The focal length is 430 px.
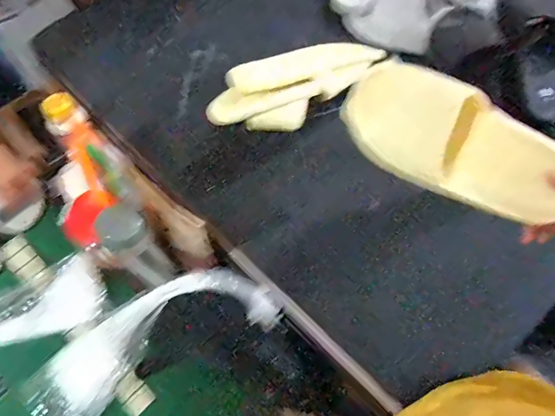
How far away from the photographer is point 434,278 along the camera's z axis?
0.53 m

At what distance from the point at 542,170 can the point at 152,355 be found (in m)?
0.59

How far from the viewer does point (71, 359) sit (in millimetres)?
666

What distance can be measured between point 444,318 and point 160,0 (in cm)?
76.2

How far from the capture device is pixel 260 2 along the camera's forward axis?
32.65 inches

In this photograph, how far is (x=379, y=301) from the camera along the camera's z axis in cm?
57.7

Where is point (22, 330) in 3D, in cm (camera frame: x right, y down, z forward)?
(-44.7, 21.5, 73.7)

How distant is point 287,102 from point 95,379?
1.740ft

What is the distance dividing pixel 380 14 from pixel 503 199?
496mm

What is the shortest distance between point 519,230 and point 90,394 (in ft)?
2.10

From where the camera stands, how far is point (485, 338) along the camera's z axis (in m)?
0.50

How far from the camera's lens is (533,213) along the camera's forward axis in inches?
16.92

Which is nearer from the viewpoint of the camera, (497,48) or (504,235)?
(504,235)

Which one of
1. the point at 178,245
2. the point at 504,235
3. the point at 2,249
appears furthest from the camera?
the point at 2,249

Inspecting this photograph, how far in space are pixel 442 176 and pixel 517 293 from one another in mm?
163

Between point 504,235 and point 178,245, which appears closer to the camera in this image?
point 504,235

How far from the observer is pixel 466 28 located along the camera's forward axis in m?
0.69

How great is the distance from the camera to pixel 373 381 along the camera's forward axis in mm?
567

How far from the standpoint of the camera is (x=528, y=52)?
26.66 inches

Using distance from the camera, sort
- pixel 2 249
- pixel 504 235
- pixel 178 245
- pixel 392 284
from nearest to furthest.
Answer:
pixel 504 235
pixel 392 284
pixel 178 245
pixel 2 249

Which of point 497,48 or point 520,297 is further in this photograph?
point 497,48

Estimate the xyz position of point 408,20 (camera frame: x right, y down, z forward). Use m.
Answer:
(0.235, -0.337, 0.778)

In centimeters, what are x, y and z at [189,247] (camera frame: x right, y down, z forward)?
(-13.1, 5.9, 62.9)
